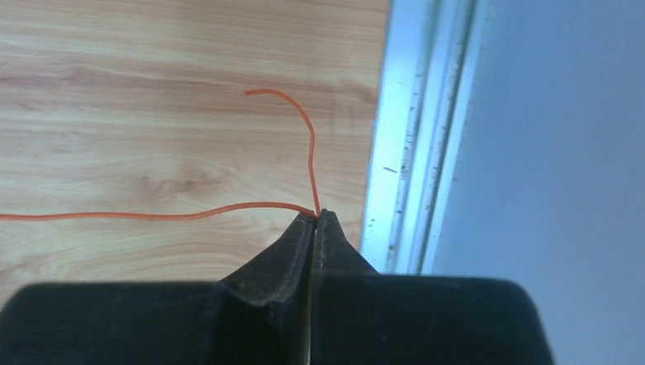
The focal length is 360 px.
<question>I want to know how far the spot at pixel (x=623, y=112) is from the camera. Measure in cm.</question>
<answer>15.1 cm</answer>
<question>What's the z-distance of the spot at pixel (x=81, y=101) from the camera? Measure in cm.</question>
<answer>17.2 cm</answer>
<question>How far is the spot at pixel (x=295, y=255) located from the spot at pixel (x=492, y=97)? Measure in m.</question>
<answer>0.195 m</answer>
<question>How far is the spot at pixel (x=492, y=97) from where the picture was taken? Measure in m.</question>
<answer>0.231 m</answer>
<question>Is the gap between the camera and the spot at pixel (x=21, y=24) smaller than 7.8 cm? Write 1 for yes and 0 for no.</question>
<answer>0</answer>
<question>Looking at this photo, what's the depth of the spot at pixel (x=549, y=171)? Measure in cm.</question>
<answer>18.8 cm</answer>
